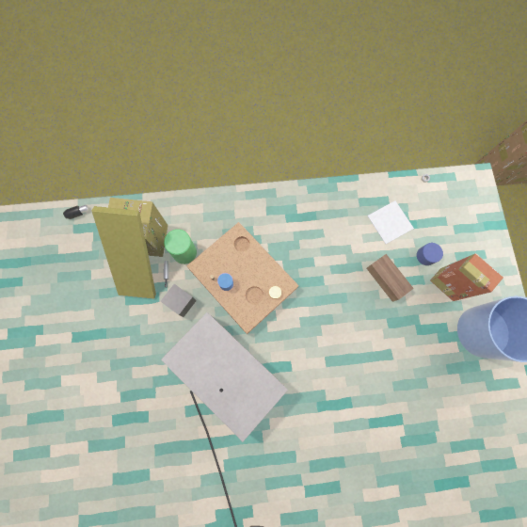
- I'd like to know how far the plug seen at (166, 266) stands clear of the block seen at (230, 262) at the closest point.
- Roughly 0.034 metres.
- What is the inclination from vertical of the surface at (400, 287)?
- Roughly 90 degrees.
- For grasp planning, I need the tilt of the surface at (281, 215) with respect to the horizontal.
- Roughly 0 degrees.
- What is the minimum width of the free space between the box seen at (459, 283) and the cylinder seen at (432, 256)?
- Roughly 0.014 metres.
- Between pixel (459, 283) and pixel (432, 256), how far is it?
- Roughly 0.067 metres.
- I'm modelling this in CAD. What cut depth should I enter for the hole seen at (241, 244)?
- Roughly 0.011 metres.
